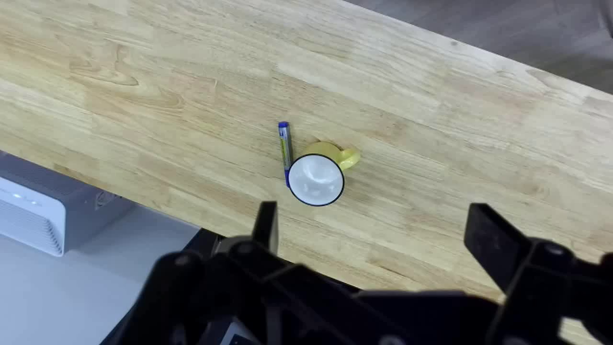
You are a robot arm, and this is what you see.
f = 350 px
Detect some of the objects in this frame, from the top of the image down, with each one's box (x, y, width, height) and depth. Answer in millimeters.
1. blue marker pen: [278, 121, 15, 66], 630 mm
2. yellow enamel mug: [288, 142, 73, 64], 590 mm
3. white electronic device: [0, 151, 134, 105], 1104 mm

